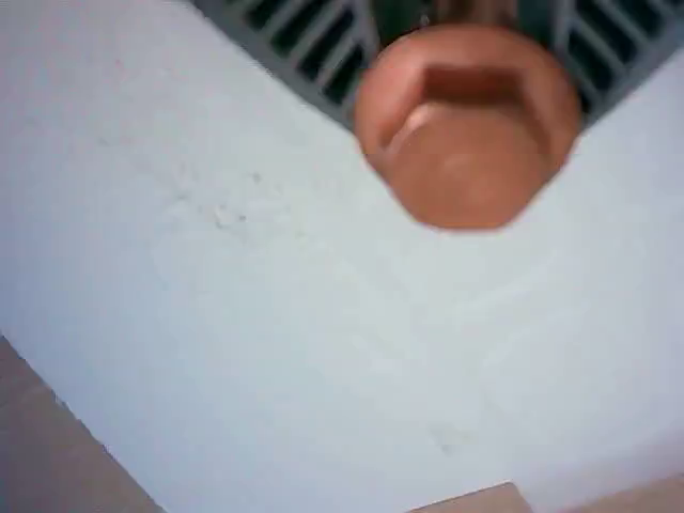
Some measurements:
Input: i need the depth for pixel column 322, row 366
Use millimetres.
Output: 273 millimetres
